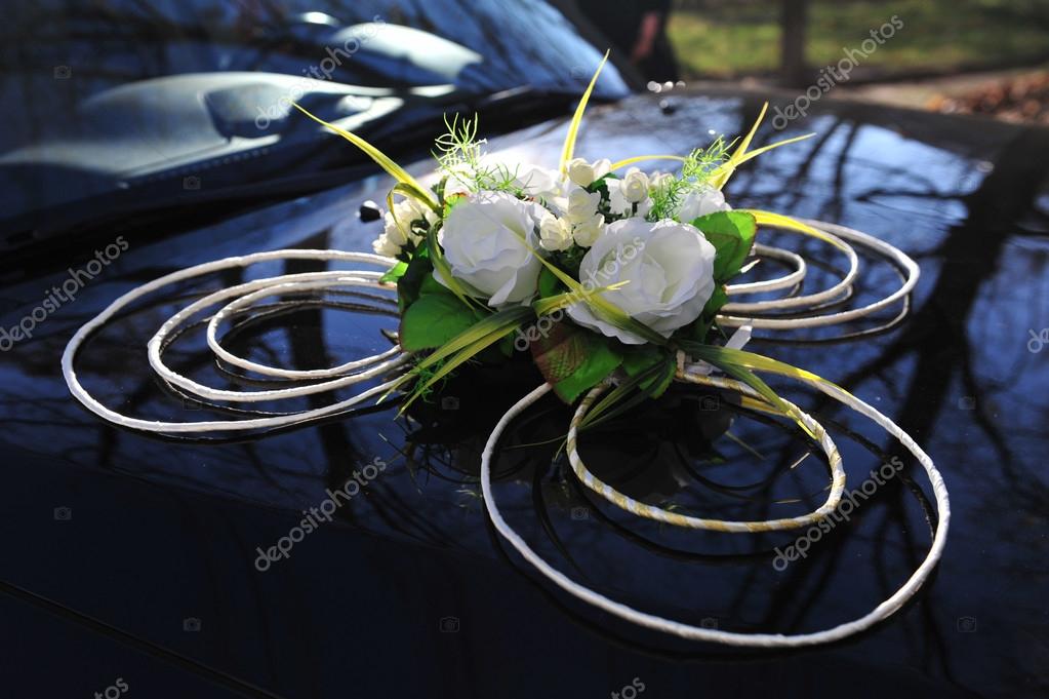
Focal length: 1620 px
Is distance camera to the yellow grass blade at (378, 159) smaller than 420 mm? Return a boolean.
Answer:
false
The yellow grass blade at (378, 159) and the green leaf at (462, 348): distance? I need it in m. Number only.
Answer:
0.127
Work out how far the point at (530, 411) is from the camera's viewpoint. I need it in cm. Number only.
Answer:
97.8
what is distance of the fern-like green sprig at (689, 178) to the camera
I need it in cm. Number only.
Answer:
101.0
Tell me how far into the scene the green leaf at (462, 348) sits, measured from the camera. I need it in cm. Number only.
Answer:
96.0
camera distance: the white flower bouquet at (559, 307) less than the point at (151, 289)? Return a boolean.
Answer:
true
